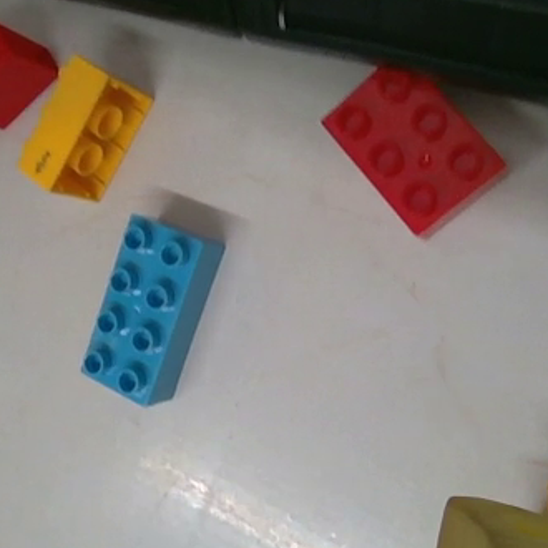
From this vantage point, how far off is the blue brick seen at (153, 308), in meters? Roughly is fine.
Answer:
Around 0.23m.
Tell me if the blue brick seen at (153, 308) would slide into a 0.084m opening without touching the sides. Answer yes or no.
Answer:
yes
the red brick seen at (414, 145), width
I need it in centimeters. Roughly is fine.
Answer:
3cm
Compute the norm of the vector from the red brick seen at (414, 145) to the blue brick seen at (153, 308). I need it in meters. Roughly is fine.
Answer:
Around 0.10m.
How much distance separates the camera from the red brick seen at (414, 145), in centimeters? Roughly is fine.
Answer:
That's 19cm.
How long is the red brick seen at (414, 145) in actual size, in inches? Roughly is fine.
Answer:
I'd guess 2in.
